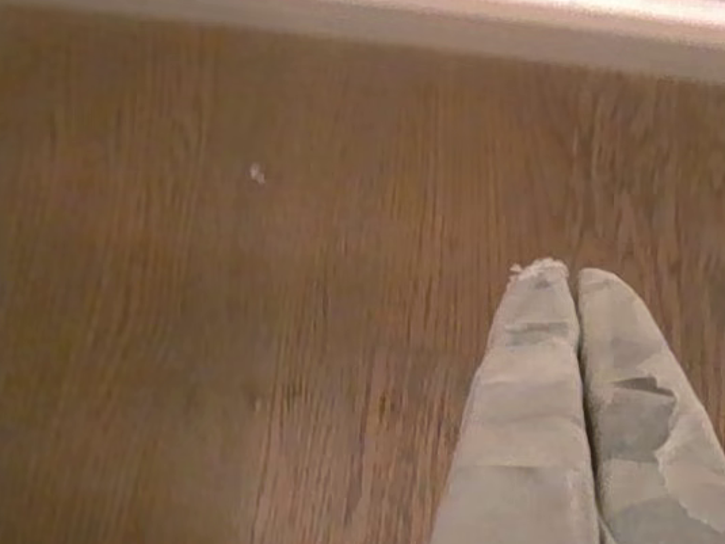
what is distance of the point at [647, 35] to the camera
No need to be exact.
Answer: 58 centimeters
what is distance of the point at [350, 242] to the camera
No need to be exact.
Answer: 64 centimeters
what is distance of the point at [348, 236] to the camera
No need to be exact.
Answer: 64 centimeters
what is distance of the point at [309, 25] to the camera
No need to be exact.
Answer: 65 centimeters
